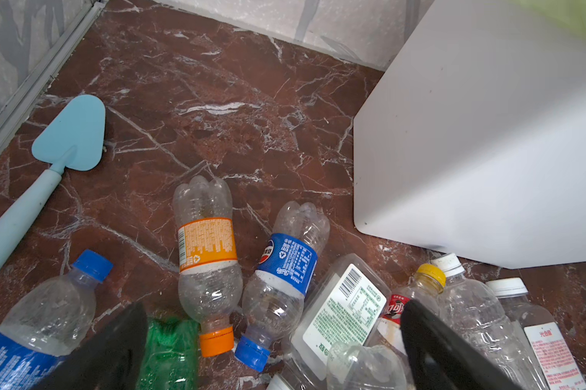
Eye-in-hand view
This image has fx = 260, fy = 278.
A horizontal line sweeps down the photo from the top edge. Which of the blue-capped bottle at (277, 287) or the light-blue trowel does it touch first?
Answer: The light-blue trowel
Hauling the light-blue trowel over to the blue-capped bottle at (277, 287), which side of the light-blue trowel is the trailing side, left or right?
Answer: Left
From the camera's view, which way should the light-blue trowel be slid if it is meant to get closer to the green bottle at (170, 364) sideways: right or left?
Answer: Right
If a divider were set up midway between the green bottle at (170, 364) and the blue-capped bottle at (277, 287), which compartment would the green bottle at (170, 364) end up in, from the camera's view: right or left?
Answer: Left
